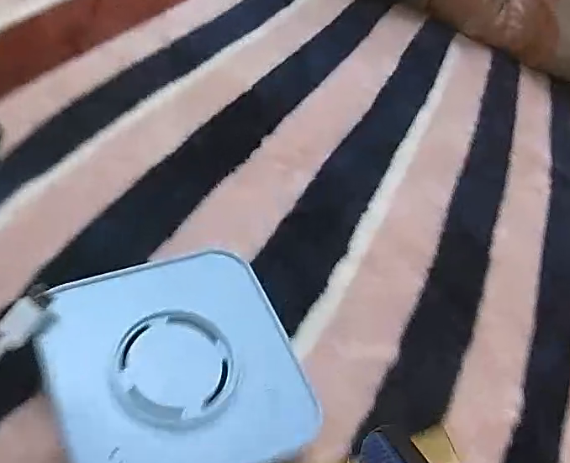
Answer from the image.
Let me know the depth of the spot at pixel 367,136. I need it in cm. 30.8
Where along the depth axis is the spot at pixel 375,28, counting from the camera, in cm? 42.9
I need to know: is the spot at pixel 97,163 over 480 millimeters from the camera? No.
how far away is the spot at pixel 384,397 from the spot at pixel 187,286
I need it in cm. 9.0
